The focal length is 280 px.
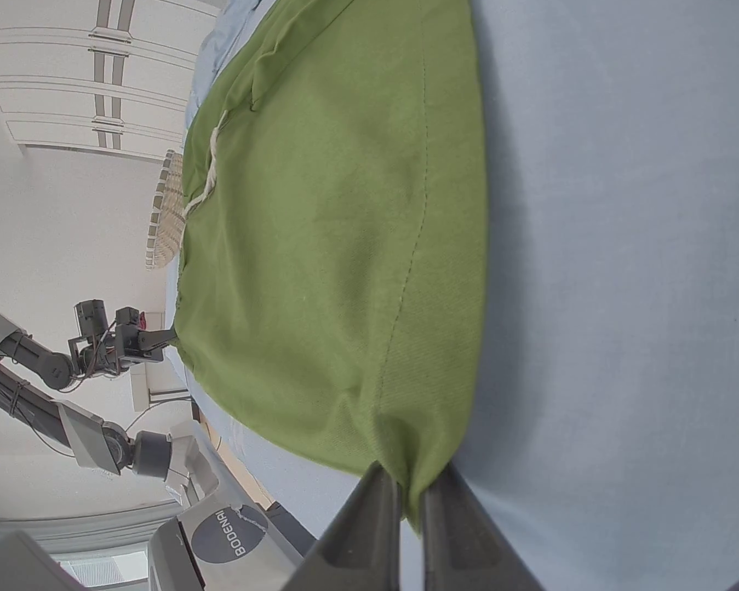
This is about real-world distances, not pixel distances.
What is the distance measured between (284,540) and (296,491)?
0.359 ft

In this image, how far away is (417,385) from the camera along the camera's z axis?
8.2 centimetres

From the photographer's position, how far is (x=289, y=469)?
0.516 ft

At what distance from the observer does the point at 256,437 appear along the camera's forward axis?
19.3 centimetres

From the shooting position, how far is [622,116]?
43mm

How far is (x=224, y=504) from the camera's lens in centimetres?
24.4

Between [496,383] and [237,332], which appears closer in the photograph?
[496,383]

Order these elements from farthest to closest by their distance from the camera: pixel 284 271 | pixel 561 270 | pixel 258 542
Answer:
pixel 258 542 > pixel 284 271 > pixel 561 270

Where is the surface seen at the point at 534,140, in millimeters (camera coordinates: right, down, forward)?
(43, -43, 64)

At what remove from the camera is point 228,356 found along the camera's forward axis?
0.649 feet

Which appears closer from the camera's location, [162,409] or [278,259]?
[278,259]

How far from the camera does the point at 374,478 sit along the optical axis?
0.236 ft

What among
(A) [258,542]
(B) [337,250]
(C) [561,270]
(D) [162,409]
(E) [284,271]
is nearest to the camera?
(C) [561,270]

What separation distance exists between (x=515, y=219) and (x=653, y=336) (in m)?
0.045

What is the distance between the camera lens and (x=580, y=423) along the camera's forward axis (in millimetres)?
52

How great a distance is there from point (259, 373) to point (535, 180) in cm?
16.9

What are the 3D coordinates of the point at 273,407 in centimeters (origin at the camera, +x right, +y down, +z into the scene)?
(-5.7, 6.5, 15.7)

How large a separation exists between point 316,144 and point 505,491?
16.5 centimetres

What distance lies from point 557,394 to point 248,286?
181 mm

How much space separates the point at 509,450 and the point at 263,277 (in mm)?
159

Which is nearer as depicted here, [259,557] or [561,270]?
[561,270]

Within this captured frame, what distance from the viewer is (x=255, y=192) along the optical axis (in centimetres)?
18.8

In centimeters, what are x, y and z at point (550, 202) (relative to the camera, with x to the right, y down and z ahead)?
(4.3, -2.3, 5.9)
